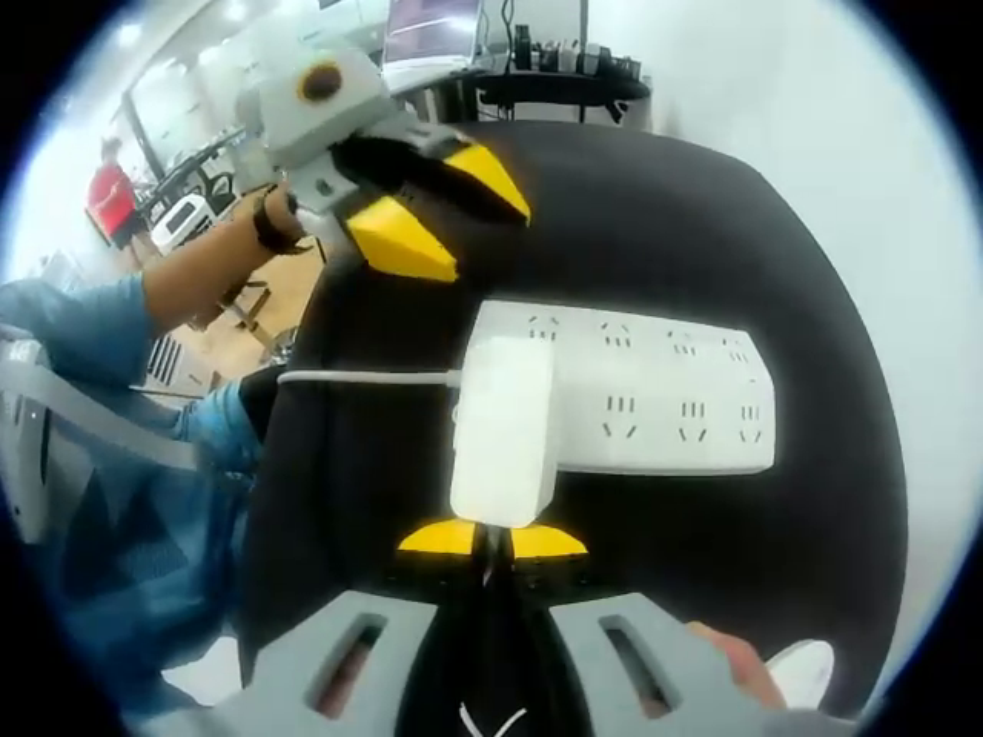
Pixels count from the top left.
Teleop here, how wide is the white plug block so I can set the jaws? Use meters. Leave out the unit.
0.035
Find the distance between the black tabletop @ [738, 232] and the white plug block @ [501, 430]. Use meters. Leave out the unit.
0.388
